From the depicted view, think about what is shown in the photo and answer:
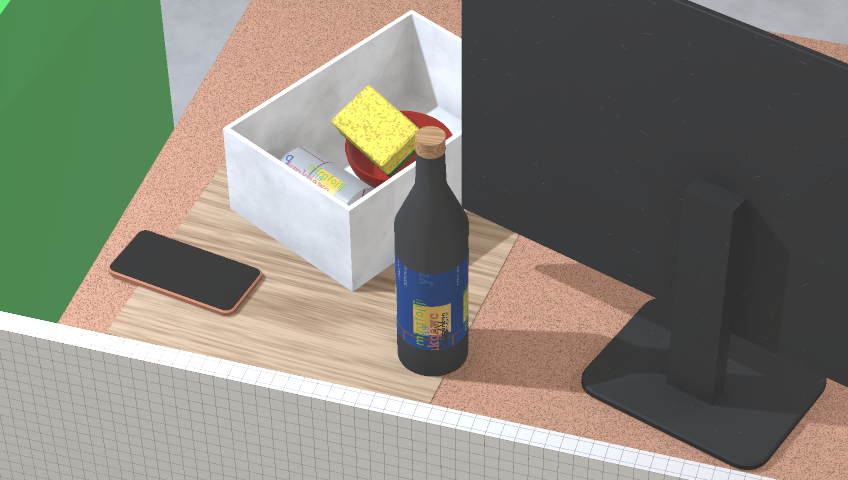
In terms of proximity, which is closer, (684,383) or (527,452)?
(527,452)

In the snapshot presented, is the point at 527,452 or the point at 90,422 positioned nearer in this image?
the point at 527,452

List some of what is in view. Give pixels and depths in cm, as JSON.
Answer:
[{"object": "sponge", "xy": [377, 130], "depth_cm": 257.4}, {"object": "phone", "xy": [185, 272], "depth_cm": 251.7}]

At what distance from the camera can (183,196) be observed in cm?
262.5

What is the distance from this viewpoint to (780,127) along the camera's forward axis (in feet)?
6.934

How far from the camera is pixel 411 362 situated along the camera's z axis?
240.3 centimetres

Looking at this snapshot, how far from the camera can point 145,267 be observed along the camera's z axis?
8.279 feet

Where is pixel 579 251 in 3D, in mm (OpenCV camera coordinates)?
(163, 12, 2388)

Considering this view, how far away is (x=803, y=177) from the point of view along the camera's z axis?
2132mm

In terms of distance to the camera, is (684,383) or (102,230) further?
(102,230)

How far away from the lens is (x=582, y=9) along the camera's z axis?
2.180m

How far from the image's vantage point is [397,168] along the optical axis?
257.6cm

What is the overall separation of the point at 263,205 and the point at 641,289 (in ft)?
1.494

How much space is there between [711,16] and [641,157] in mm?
210

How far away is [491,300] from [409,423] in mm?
663

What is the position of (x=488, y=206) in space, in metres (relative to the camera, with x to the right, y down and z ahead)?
(0.069, -0.036, 2.435)

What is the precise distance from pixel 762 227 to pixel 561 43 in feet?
0.871

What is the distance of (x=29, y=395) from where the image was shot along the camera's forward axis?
196.5 centimetres
